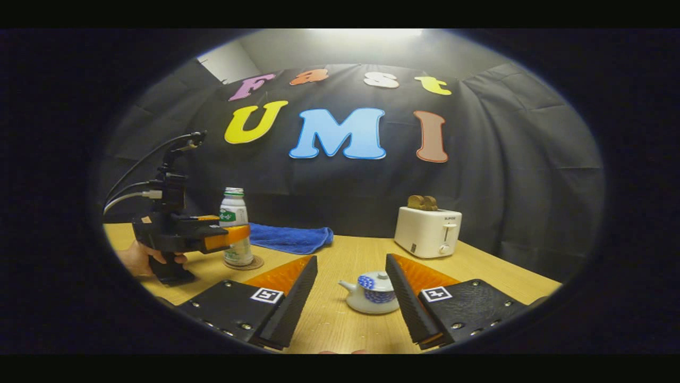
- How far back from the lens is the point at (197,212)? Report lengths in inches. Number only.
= 25.6
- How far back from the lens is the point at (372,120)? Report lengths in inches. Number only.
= 25.1
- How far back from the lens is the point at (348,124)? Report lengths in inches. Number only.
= 25.6
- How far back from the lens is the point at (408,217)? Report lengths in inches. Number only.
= 19.7
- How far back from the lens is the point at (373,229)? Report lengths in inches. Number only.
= 25.6
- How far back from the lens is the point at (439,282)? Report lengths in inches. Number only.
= 3.2
